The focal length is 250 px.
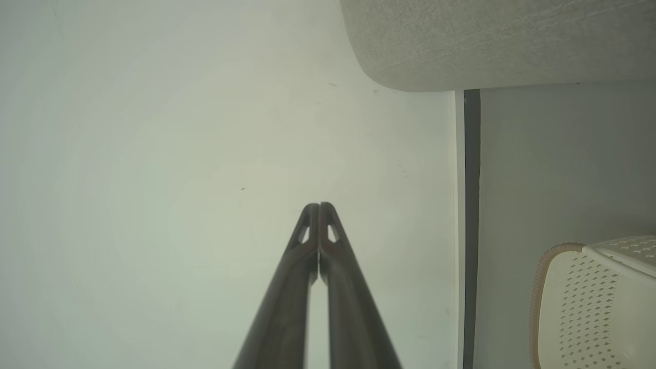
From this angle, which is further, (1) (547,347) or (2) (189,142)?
(2) (189,142)

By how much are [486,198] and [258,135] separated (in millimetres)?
518

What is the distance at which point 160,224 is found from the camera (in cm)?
53.9

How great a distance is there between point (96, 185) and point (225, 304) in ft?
1.234

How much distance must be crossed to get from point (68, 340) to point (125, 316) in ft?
0.511

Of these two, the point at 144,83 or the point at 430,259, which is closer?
the point at 144,83

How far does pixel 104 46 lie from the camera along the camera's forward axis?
0.447 m

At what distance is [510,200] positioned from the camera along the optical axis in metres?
0.498

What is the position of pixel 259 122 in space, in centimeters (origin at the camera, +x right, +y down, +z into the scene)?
(-14.4, -17.1, 52.4)

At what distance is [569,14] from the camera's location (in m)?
0.096

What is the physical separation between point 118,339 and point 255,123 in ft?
1.962

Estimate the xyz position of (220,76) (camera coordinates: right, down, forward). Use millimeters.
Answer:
(-213, -252, 492)

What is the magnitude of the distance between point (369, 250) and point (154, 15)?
0.660m

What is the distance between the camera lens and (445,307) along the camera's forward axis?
2.361 ft

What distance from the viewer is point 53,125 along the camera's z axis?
459 millimetres

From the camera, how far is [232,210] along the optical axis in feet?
1.832

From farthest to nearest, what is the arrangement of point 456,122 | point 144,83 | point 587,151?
1. point 456,122
2. point 144,83
3. point 587,151

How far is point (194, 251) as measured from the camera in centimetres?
56.5

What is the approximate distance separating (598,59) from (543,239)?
1.504 feet

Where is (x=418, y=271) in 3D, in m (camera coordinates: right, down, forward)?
(0.246, 0.185, 0.681)

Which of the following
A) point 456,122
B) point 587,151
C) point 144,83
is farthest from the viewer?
point 456,122

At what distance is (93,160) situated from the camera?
1.599ft
